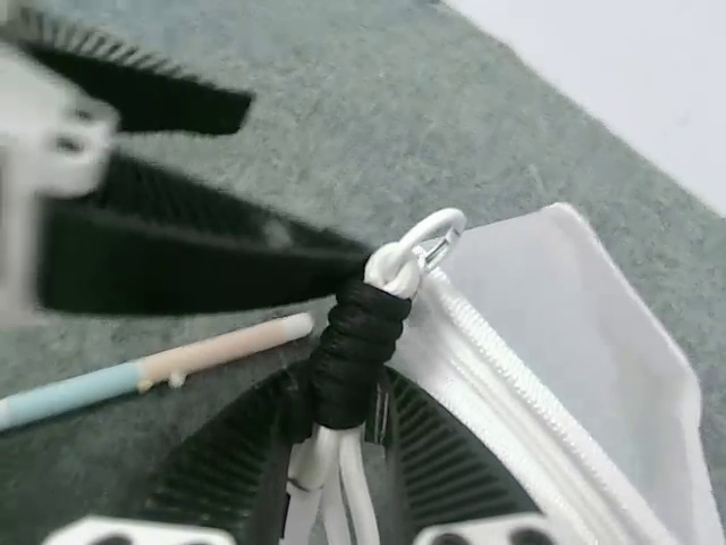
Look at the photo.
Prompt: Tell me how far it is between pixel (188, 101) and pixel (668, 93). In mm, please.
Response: 383

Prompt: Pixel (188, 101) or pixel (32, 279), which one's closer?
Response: pixel (32, 279)

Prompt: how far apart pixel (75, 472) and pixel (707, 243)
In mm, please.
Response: 449

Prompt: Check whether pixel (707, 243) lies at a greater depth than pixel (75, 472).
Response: yes

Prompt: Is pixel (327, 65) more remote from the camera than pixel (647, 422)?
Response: yes

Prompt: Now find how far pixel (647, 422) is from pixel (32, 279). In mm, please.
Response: 293

